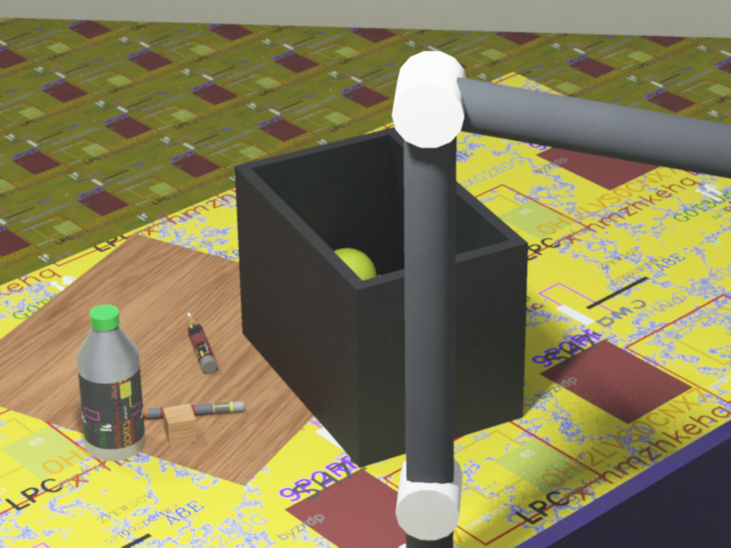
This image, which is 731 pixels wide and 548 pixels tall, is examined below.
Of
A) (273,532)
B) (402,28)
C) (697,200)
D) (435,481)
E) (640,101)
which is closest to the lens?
(435,481)

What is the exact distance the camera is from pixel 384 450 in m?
2.309

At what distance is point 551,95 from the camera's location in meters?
1.849

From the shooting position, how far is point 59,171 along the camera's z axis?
188.24 inches

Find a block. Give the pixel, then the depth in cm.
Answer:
[180,425], 233.3 cm

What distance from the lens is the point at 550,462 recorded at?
231.1 cm

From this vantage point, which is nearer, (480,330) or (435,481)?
(435,481)

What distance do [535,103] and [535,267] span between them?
0.831m

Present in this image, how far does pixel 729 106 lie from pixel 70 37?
5.303 feet

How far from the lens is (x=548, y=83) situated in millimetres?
5132

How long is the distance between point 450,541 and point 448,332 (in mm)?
239

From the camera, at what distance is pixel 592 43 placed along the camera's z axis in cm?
531.7

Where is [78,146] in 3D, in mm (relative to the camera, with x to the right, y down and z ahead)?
(-642, -285, 4883)

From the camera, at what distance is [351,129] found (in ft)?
16.201

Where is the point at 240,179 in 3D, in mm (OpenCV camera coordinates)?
(-138, -105, 2415)

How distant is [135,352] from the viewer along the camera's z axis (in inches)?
89.86

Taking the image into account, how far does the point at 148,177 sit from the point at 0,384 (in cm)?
232.9

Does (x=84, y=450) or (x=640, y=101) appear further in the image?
(x=640, y=101)
